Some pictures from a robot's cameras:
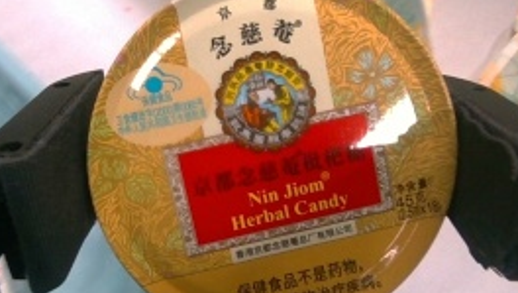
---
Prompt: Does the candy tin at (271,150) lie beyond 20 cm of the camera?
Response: no

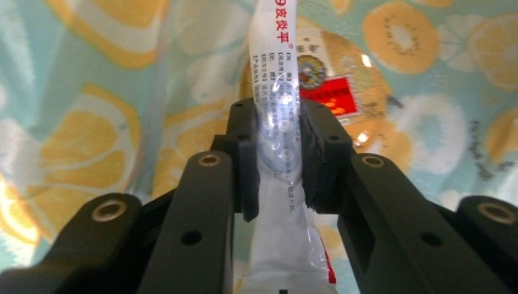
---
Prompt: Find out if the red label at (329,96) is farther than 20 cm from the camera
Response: no

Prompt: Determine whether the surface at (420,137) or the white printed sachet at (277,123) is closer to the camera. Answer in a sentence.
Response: The white printed sachet at (277,123) is the nearer one.

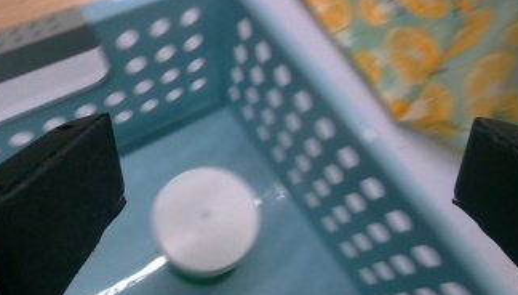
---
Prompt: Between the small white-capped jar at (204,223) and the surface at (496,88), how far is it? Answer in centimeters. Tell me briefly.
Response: Estimated: 20.1 cm.

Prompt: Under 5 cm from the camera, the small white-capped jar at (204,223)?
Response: no

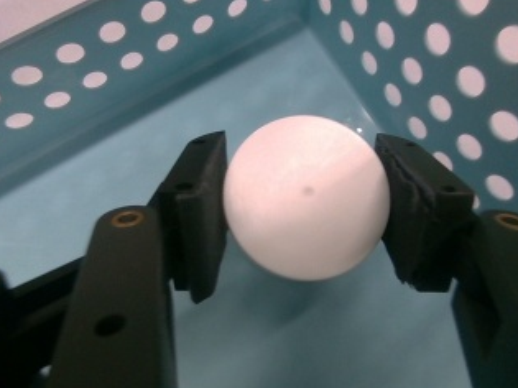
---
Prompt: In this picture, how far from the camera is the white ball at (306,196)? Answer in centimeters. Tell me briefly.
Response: Roughly 8.5 cm.

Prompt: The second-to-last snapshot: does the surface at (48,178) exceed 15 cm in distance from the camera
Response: no

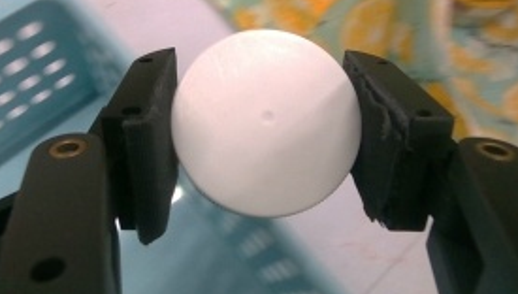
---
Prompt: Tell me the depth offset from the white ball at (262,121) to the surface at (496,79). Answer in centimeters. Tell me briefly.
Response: Around 20.6 cm, I think.

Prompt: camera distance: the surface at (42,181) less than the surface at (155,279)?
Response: yes

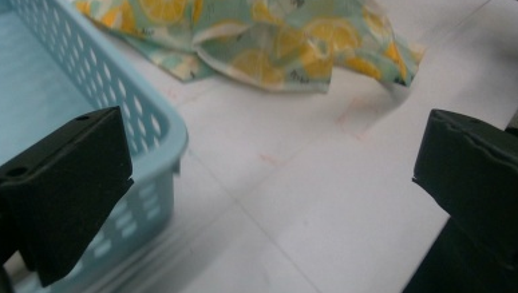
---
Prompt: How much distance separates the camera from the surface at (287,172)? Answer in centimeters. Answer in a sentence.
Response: It's 21.5 cm away.

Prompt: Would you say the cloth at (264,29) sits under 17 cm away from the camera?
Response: no

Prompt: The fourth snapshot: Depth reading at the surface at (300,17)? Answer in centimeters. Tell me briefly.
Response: Close to 15.2 cm.

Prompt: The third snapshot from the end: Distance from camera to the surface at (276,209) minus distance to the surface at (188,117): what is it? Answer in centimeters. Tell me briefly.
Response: Approximately -6.3 cm.

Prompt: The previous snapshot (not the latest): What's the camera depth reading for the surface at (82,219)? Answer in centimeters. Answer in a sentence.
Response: The depth is 5.3 cm.

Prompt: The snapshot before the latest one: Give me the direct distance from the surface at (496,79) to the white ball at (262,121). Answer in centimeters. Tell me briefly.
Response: Roughly 26.4 cm in a straight line.

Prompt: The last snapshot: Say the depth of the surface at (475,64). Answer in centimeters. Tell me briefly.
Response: About 34.0 cm from the camera.

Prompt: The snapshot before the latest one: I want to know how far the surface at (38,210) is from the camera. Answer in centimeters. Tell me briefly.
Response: About 5.4 cm.

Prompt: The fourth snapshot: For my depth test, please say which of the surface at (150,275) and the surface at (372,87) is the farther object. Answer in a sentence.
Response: I think the surface at (372,87).

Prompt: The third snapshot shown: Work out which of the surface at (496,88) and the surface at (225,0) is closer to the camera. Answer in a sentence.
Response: The surface at (225,0) is closest.

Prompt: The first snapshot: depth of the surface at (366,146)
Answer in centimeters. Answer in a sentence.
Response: It's about 8.4 cm away.

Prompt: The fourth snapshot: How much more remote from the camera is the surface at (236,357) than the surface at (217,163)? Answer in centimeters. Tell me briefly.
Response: 3.1 cm farther.

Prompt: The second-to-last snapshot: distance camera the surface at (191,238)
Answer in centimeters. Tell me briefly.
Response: 22.2 cm.

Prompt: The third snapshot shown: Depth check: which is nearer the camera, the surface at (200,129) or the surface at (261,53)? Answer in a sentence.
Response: The surface at (261,53) is in front.

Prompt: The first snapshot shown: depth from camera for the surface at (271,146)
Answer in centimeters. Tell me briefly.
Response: Somewhere near 8.1 cm.

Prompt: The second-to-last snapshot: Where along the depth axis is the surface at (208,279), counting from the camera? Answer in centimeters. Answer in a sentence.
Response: It's roughly 21.7 cm from the lens.

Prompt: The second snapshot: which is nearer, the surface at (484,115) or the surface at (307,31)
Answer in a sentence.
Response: The surface at (307,31) is the nearer one.

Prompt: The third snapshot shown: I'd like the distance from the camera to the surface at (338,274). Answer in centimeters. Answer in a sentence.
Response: That's 17.9 cm.

